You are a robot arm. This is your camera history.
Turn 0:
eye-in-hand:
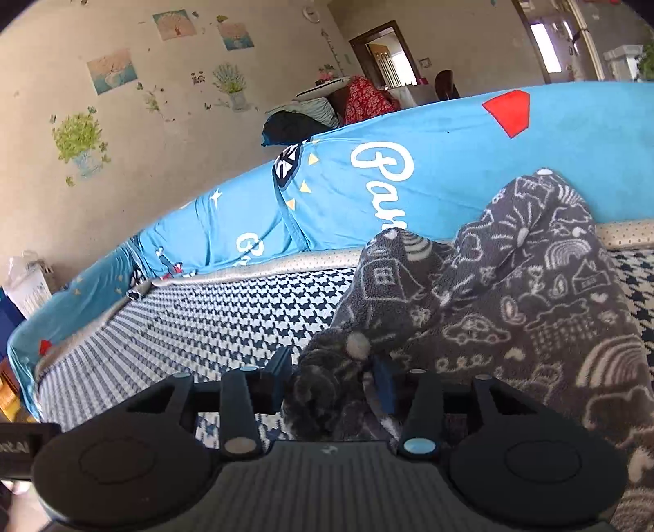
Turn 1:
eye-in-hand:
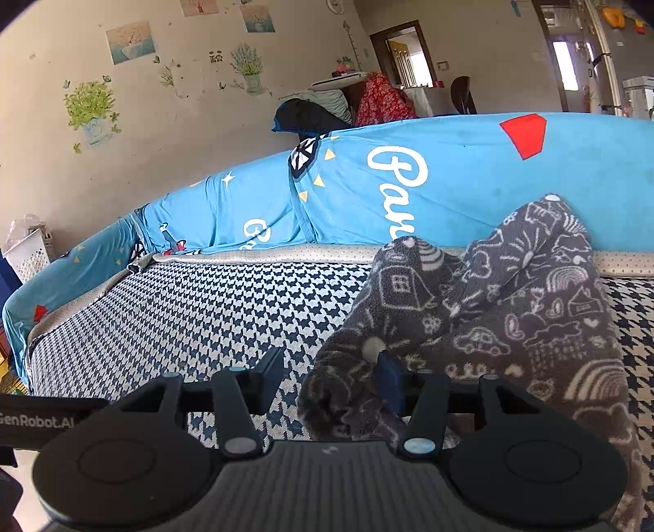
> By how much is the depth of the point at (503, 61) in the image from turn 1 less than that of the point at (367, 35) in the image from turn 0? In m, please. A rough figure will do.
0.73 meters
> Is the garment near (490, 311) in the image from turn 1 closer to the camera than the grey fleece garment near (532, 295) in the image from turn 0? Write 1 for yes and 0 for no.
0
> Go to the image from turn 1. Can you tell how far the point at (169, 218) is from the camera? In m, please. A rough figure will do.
0.74 meters
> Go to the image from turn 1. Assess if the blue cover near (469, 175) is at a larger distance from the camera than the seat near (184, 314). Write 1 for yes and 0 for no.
0
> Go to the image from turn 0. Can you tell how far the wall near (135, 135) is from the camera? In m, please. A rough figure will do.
1.43 meters
